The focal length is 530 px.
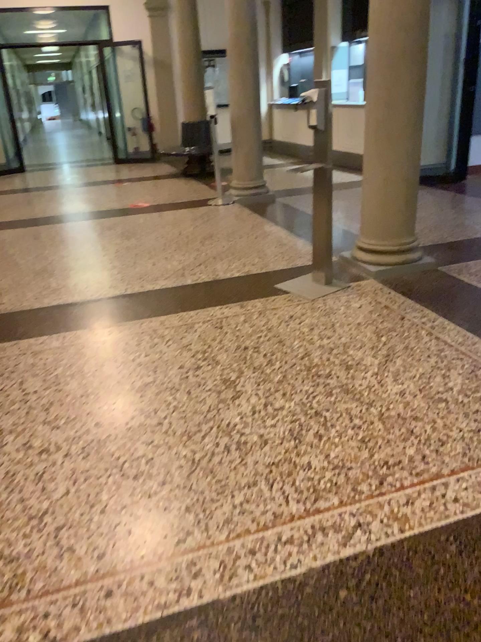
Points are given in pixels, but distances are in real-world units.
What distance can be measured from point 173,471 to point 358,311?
71.6 inches

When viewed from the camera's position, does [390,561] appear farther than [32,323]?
No

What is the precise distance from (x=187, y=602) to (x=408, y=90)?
331 centimetres

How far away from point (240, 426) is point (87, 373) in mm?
993

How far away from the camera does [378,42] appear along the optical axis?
139 inches

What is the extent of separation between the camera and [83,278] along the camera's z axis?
4.30 meters

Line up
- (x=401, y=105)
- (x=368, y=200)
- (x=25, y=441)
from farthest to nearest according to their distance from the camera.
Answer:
1. (x=368, y=200)
2. (x=401, y=105)
3. (x=25, y=441)

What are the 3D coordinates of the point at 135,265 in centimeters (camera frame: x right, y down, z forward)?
(-88, -41, 451)

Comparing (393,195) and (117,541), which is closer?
(117,541)

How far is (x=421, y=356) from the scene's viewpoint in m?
2.81

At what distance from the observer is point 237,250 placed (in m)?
4.67

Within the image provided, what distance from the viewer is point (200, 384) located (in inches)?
105

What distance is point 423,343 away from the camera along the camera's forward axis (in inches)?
116

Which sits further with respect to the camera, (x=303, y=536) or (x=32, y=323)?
(x=32, y=323)

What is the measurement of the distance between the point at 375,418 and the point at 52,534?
135cm

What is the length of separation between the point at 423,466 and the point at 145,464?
1.06 metres

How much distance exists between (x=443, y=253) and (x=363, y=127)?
4.01 feet

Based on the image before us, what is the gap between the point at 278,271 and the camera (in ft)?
13.5

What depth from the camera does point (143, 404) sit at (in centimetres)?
252

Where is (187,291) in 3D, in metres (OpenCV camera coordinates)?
(-0.38, -0.17, 3.88)

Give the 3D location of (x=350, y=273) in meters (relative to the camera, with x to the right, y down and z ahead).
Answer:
(0.83, -0.30, 3.97)

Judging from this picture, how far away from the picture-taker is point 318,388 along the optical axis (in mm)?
2564

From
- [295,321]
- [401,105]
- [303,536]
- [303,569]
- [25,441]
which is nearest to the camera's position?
[303,569]
